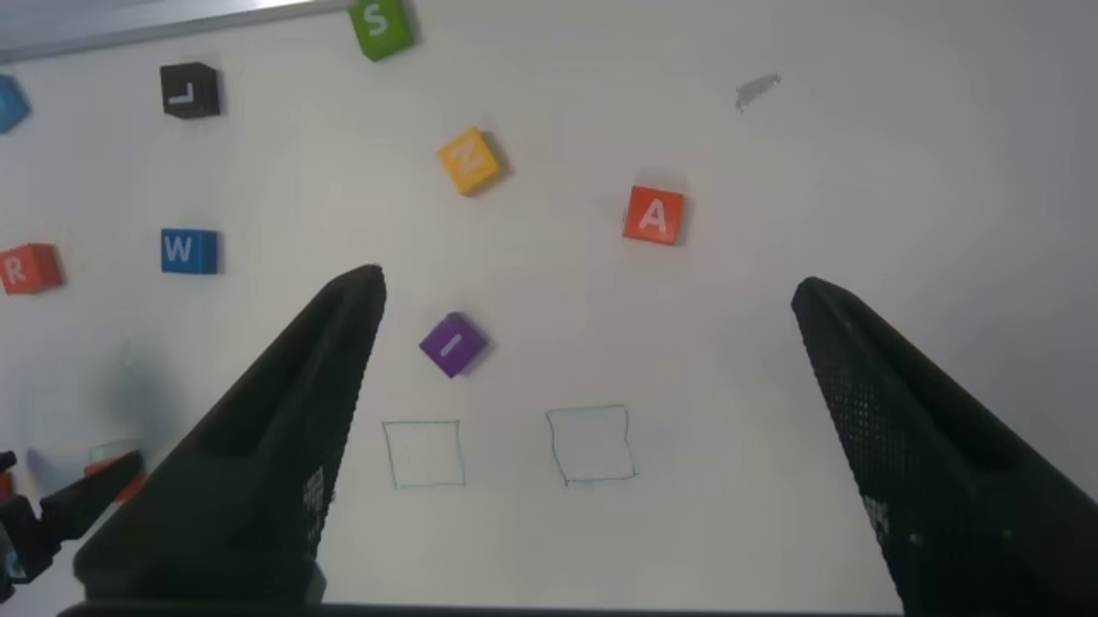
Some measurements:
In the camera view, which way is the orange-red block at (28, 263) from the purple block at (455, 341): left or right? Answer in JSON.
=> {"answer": "left"}
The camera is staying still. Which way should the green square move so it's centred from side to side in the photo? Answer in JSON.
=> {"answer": "right"}
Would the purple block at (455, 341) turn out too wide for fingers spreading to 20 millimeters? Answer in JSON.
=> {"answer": true}
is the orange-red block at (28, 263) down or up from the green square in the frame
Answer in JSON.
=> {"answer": "down"}
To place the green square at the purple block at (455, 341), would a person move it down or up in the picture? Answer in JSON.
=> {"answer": "down"}
